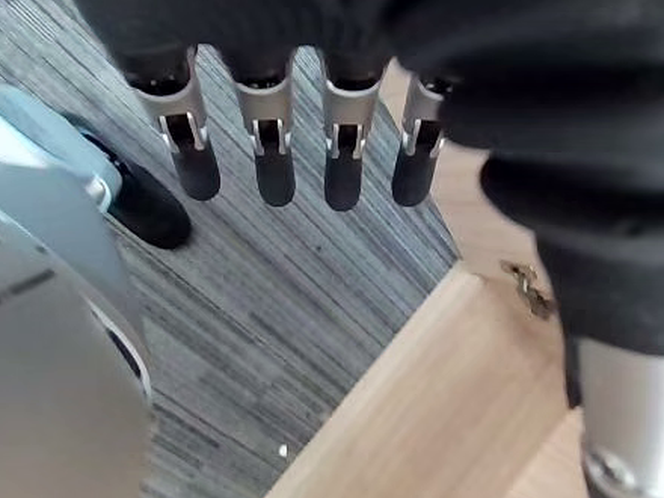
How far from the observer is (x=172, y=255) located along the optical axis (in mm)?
593

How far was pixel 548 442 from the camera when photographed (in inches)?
31.70

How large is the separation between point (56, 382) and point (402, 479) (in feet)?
2.311

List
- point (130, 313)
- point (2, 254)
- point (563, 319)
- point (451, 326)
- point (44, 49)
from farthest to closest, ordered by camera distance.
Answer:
1. point (451, 326)
2. point (44, 49)
3. point (130, 313)
4. point (2, 254)
5. point (563, 319)

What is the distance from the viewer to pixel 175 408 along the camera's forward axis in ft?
2.018

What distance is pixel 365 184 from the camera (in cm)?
68.8

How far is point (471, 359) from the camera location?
72.7cm

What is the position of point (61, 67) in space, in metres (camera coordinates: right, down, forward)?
(-0.297, -0.198, 0.524)

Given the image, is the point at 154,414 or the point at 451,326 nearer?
the point at 154,414

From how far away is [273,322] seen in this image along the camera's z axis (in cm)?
65.6

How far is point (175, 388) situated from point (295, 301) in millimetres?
203

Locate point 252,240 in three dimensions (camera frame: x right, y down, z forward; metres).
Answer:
(-0.108, -0.011, 0.630)

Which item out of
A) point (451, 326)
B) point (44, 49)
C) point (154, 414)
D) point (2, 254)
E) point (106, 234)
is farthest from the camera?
point (451, 326)

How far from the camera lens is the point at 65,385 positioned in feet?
0.376

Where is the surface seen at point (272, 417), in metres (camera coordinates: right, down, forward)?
(-0.090, 0.254, 0.674)

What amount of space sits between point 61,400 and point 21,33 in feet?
1.783

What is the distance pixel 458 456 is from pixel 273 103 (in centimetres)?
75.6

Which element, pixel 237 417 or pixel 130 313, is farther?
pixel 237 417

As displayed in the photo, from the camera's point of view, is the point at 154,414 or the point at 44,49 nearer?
the point at 44,49

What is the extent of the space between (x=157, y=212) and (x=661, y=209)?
57.4cm

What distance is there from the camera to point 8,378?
0.338 feet

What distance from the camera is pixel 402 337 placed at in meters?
0.726
